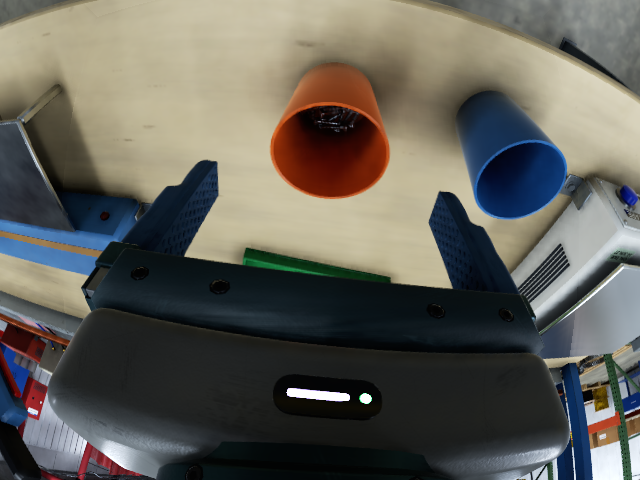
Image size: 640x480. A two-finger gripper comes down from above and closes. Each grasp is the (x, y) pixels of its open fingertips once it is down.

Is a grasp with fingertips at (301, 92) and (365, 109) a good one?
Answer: No

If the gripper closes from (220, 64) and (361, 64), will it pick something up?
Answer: No

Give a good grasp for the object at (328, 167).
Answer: [[278, 96], [390, 107]]

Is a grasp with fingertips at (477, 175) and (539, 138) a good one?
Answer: No

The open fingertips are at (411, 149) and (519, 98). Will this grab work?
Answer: No

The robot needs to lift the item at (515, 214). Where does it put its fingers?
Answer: [[460, 184], [556, 129]]

